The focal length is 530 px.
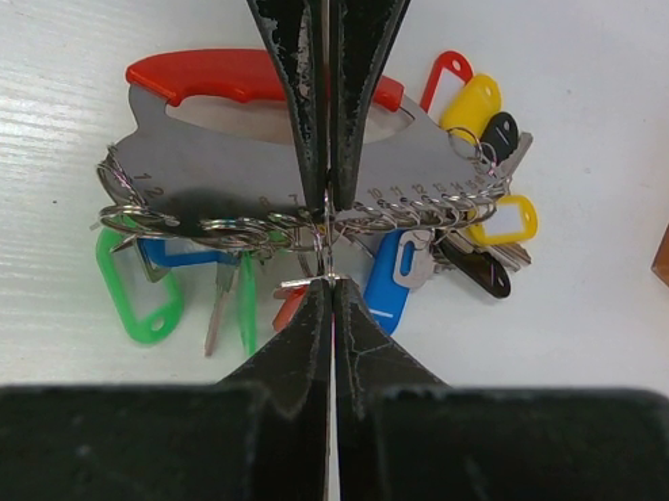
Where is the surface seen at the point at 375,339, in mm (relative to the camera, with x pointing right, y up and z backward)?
(8, -16, -99)

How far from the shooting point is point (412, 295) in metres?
0.23

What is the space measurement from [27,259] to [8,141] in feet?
0.13

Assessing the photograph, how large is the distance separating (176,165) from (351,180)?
50mm

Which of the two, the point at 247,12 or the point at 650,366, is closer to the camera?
the point at 247,12

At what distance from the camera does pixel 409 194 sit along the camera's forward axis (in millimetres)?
181

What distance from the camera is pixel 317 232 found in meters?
0.15

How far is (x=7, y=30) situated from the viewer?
0.585ft

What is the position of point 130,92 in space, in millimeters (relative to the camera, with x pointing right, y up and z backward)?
(-69, 53, -177)

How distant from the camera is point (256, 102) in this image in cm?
20.4

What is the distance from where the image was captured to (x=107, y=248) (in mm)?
183

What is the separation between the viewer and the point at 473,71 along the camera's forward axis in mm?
252

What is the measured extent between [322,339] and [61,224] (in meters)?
0.12

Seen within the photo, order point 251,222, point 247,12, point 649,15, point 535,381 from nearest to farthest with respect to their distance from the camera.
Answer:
point 251,222 → point 247,12 → point 535,381 → point 649,15

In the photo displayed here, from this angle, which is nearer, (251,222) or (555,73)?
(251,222)

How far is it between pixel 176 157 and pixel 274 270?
0.226ft

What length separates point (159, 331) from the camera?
7.39 inches
